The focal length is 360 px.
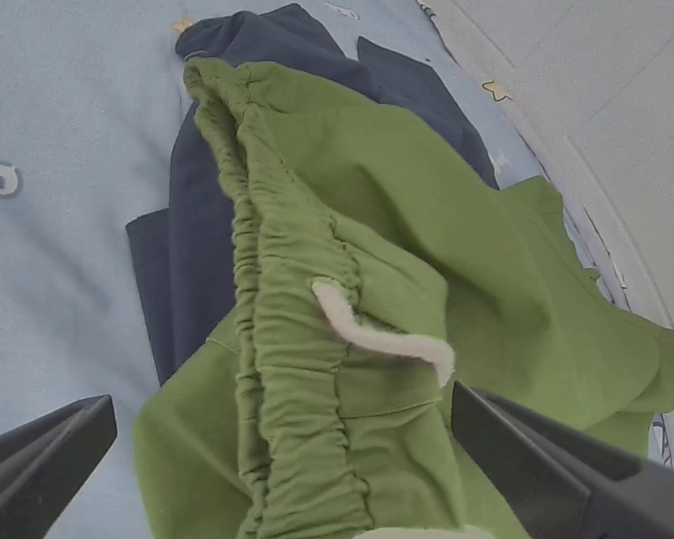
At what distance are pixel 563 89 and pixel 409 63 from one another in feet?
0.72

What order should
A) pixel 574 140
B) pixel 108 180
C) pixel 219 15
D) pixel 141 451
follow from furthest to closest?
pixel 574 140 > pixel 219 15 > pixel 108 180 > pixel 141 451

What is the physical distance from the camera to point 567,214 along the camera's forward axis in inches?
15.12

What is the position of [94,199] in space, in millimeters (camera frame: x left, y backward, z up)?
(112, -142, 30)

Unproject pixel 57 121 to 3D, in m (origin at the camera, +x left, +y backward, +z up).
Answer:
(0.147, -0.145, 0.076)

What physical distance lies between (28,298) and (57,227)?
35 mm

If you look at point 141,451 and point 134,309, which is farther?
point 134,309

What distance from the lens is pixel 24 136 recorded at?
0.13 meters

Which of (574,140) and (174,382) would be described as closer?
(174,382)

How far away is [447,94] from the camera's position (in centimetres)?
34.9

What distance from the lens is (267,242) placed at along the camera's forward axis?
101 millimetres

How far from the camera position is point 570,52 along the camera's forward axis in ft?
1.24

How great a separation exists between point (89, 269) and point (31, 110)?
0.343 ft

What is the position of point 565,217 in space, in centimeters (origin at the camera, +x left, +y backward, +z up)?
(-25.8, -37.9, 5.1)

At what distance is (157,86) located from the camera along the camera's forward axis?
187 mm

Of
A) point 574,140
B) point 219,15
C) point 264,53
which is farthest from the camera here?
point 574,140

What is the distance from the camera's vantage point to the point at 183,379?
0.365 ft

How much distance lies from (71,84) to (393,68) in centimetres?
29.1

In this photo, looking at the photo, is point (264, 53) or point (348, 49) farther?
point (348, 49)

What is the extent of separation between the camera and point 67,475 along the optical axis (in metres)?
0.06

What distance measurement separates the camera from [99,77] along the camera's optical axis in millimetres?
169

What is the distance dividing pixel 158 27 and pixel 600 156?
0.48 metres

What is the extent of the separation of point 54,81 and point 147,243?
4.99 inches
